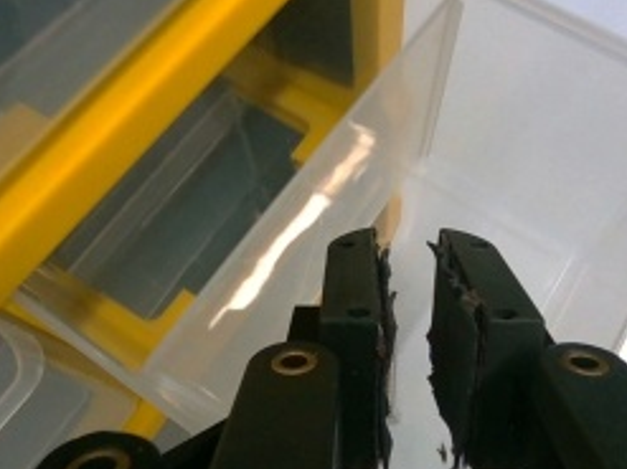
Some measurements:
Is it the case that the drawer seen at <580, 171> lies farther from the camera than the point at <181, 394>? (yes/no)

Yes.

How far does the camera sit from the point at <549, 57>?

~13.2 centimeters.

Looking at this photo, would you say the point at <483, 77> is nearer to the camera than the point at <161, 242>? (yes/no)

Yes.

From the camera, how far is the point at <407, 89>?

~14.4 centimeters.

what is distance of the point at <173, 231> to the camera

~19.6 centimeters.

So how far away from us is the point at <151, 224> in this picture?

~19.7 centimeters.

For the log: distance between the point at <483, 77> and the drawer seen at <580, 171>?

~3.9 centimeters.

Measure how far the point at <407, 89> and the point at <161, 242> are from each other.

~10.1 centimeters.

